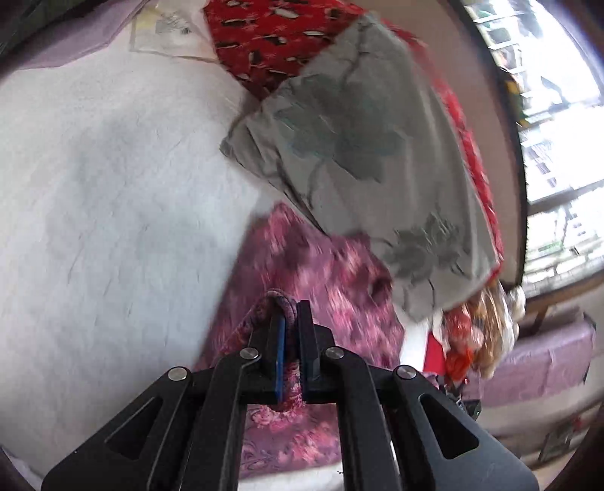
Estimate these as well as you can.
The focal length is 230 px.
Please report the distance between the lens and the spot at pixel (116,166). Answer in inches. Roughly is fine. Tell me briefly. That's 6 in.
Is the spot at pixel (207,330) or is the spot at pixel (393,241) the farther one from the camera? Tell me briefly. That would be the spot at pixel (393,241).
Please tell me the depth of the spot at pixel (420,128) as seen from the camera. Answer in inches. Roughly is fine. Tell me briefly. 9 in, roughly.
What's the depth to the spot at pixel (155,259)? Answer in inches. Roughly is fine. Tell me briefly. It's roughly 6 in from the lens.
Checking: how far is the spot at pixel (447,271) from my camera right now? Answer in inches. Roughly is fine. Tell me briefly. 16 in or so.
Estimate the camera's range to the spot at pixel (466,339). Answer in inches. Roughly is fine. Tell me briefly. Somewhere near 30 in.
